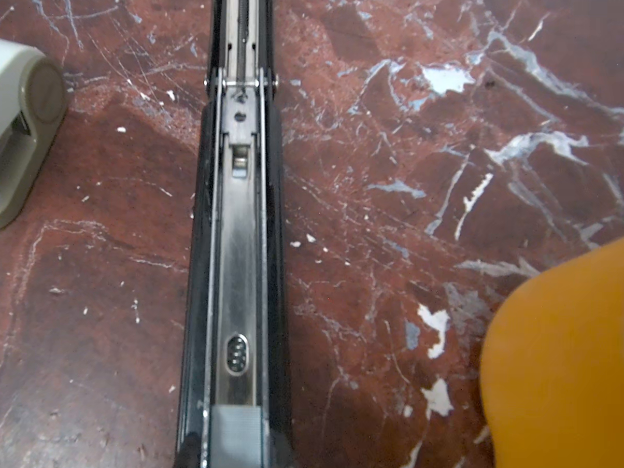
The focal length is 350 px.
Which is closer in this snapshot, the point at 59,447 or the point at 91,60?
the point at 59,447

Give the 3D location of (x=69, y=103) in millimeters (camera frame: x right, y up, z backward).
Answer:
(-103, 53, -133)

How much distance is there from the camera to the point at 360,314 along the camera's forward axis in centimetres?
13.2

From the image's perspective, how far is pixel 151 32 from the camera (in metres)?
0.15

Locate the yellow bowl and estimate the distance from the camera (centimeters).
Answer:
[607,366], 7.8 centimeters

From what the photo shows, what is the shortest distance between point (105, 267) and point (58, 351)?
31mm

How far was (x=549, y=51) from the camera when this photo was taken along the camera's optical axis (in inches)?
7.48

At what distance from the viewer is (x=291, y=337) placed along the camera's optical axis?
12.3 centimetres

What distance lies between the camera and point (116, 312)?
0.11 meters

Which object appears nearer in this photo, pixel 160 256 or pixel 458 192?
pixel 160 256

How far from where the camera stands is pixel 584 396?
3.23 inches

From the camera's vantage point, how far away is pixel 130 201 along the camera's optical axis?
0.412 ft

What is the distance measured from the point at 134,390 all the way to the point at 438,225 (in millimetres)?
125

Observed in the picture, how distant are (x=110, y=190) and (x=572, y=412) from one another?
0.479 feet

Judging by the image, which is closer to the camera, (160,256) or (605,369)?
(605,369)

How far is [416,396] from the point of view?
0.13 metres

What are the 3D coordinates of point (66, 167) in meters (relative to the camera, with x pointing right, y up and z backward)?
(-0.099, 0.026, -0.124)

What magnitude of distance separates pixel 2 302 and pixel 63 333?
0.03 m
